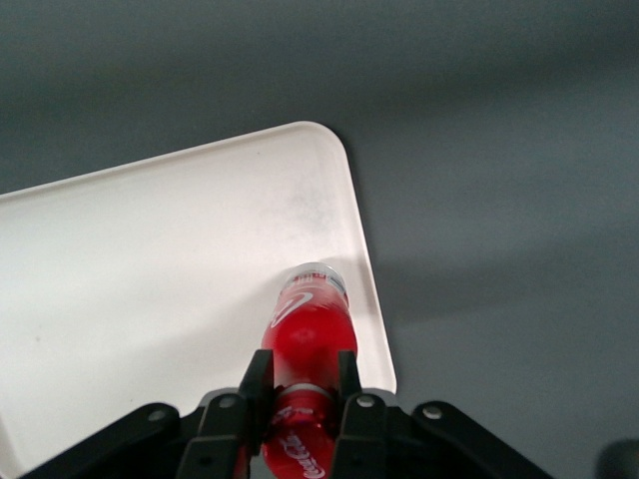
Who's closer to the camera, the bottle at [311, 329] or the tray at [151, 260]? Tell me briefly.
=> Should be the bottle.
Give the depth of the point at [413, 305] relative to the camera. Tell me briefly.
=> 0.337 metres from the camera.
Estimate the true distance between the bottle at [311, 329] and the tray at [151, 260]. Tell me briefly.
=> Around 0.209 metres, point to point.
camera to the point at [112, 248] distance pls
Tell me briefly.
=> Its depth is about 0.328 metres.
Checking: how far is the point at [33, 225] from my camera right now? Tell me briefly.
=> I'd estimate 0.325 metres.
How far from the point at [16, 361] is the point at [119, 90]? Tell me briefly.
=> ~0.259 metres
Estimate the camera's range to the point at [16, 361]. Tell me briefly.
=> Somewhere near 0.343 metres.
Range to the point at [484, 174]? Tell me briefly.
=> It's about 0.320 metres away.
